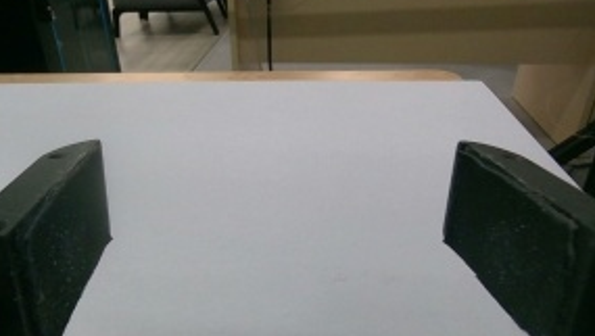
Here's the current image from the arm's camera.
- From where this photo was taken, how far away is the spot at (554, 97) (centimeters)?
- approximately 175.6 cm
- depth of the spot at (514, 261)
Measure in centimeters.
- approximately 8.6 cm
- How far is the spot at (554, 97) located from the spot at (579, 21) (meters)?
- approximately 0.371 m
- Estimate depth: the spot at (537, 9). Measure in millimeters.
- approximately 1428 mm
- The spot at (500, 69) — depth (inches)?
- approximately 94.2 in
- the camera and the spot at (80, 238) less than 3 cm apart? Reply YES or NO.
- NO
